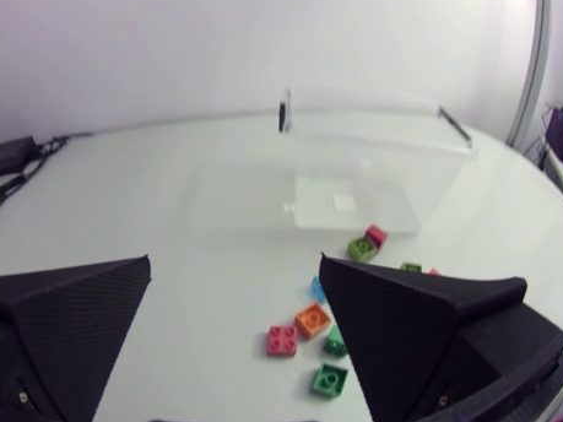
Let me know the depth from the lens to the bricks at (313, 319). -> I'd estimate 12.4 inches.
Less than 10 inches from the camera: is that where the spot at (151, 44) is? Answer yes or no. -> No.
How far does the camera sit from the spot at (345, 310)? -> I'd say 3.6 inches.
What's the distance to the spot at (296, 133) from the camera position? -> It's about 12.2 inches away.
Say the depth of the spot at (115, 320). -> Somewhere near 2.8 inches.
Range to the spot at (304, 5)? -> The depth is 22.1 inches.
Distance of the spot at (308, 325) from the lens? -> The depth is 12.1 inches.
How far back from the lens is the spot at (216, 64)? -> The depth is 24.5 inches.
